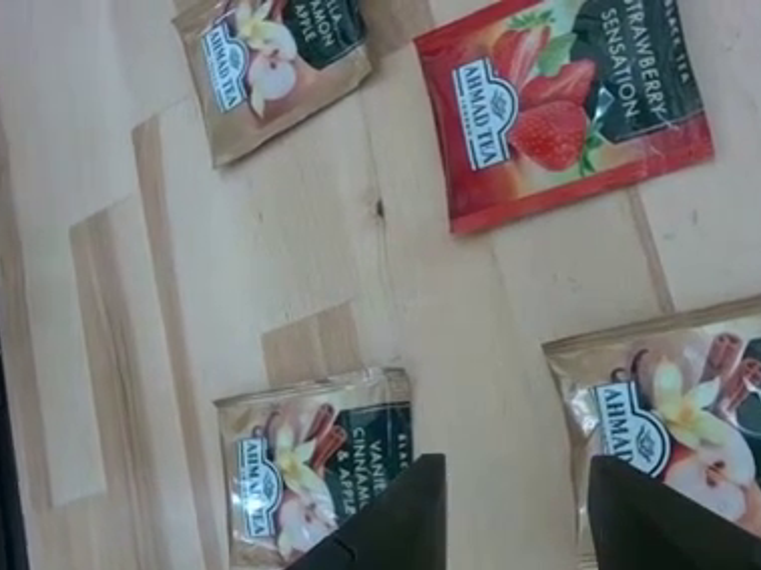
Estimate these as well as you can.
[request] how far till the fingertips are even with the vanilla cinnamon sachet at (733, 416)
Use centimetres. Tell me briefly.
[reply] 5.0 centimeters along the approach axis.
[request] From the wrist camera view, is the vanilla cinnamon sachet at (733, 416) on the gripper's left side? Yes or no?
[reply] no
